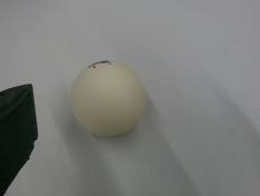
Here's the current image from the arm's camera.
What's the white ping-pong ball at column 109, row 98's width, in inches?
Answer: 1.5 inches wide.
